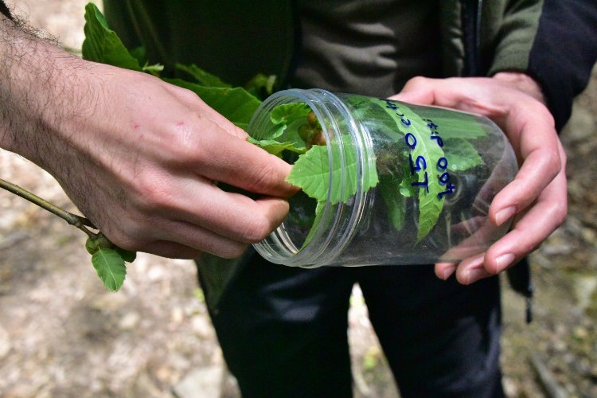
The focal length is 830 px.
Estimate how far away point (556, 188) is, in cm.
52.4
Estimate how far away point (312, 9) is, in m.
0.514
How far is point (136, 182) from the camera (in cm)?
38.0
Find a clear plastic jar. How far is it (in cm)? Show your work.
Position in the image: (388, 182)
Endpoints: (250, 134), (513, 177)
Size in pixels = sqrt((513 - 250)**2 + (177 - 134)**2) = 266 px
Physical size ~ 14.8 cm
Depth = focal length * physical size / size in pixels = 830 * 14.8 / 266 = 46.2 cm
